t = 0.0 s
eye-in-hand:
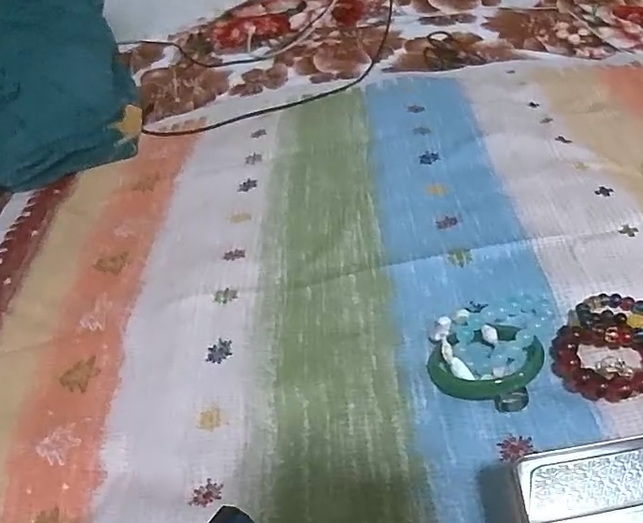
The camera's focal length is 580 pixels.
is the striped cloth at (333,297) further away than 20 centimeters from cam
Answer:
Yes.
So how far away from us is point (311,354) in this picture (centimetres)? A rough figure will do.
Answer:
Estimated at 39 centimeters.
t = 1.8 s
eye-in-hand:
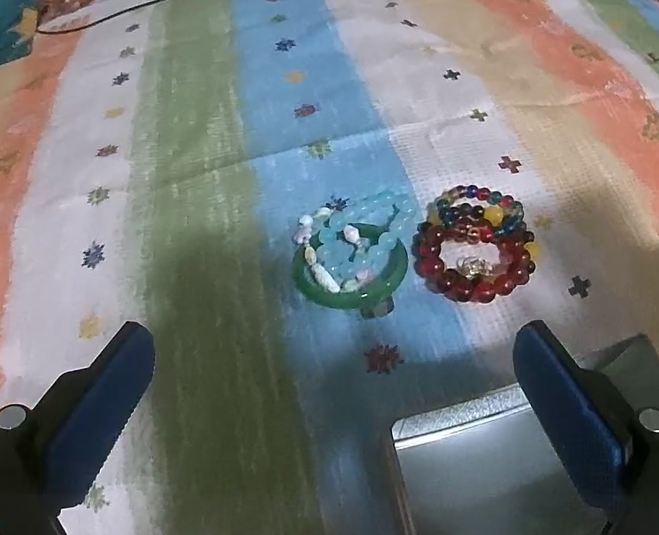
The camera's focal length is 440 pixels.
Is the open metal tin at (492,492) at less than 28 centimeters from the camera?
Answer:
Yes.
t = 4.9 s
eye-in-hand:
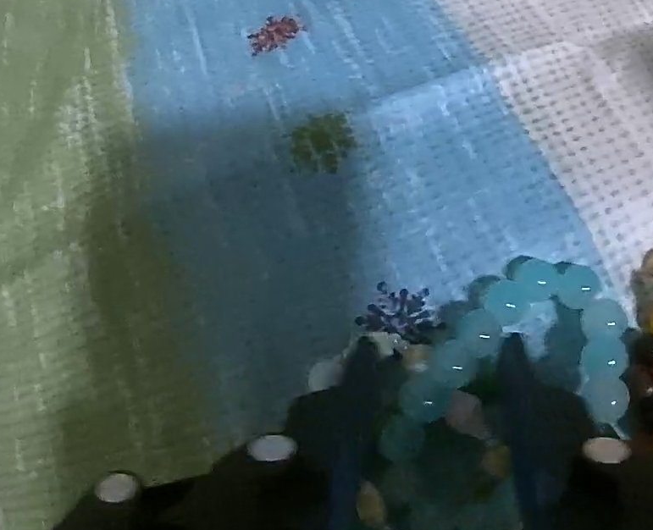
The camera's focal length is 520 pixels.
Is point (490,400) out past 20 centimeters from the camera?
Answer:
No.
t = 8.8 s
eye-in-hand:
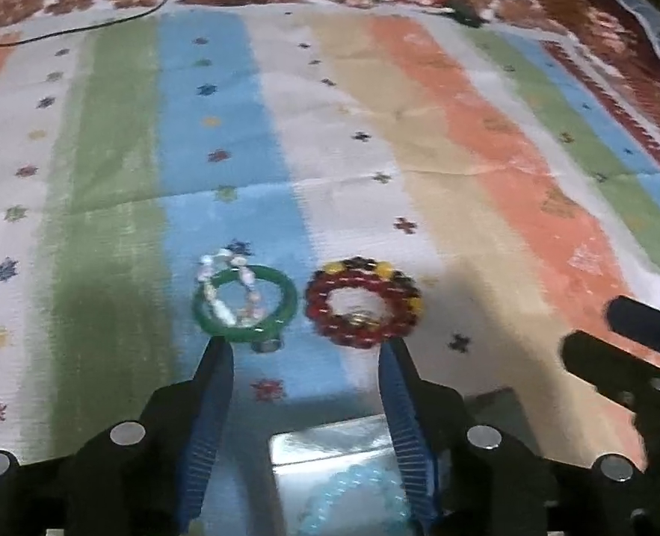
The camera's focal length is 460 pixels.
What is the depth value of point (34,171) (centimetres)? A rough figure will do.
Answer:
Roughly 35 centimeters from the viewpoint.
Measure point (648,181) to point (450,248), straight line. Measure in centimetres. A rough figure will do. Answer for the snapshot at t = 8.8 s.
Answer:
It comes to 41 centimeters.
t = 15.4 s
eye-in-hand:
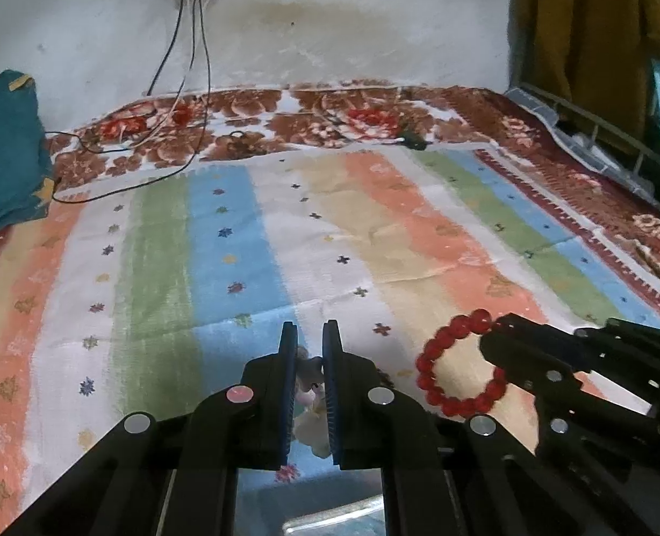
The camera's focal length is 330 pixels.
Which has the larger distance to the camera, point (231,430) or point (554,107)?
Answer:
That would be point (554,107).
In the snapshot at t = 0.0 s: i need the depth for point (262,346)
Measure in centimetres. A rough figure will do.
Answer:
41 centimeters from the camera.
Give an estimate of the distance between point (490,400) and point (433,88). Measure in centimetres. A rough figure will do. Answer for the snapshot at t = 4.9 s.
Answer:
Estimated: 10 centimeters.
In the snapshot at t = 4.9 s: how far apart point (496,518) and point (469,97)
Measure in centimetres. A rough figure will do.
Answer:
12 centimeters or so.
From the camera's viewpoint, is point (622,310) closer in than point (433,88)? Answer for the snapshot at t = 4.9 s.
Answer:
Yes.
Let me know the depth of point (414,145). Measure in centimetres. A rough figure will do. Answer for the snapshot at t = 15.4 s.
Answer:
77 centimeters.
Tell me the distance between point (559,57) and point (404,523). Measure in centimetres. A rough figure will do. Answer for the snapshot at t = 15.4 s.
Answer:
Looks like 133 centimeters.
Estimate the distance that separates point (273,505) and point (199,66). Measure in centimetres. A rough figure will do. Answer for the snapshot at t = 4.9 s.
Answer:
My estimate is 15 centimeters.
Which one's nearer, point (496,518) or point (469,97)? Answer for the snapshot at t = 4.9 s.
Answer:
Point (496,518), by the look of it.
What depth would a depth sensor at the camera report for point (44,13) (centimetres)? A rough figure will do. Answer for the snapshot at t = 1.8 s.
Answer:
Roughly 54 centimeters from the viewpoint.
